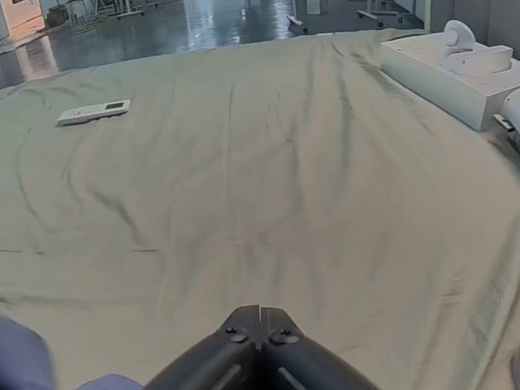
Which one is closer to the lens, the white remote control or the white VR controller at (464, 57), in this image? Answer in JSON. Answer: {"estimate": "white VR controller"}
